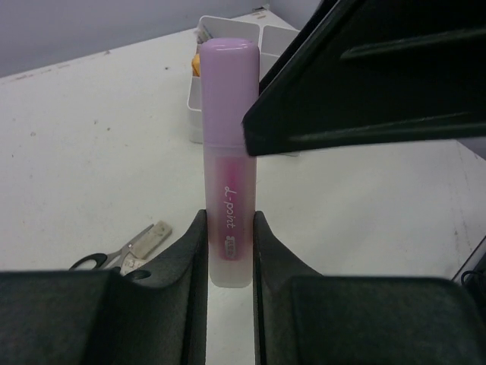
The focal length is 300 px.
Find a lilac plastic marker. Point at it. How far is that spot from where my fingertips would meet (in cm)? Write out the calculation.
Where the fingertips would meet: pixel (231, 233), depth ~ 14.8 cm
Lilac plastic marker: pixel (230, 60), depth ~ 10.7 cm
Ahead = object depth - fingertip depth = 10.7 - 14.8 = -4.1 cm
Right of the fingertips ~ 0.2 cm
Down from the fingertips ~ -6.9 cm
Total distance = sqrt(ahead**2 + right**2 + down**2) = sqrt((-4.1)**2 + 0.2**2 + (-6.9)**2) = 8.0 cm
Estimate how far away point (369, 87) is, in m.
0.078
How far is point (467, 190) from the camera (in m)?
0.498
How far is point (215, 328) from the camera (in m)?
0.325
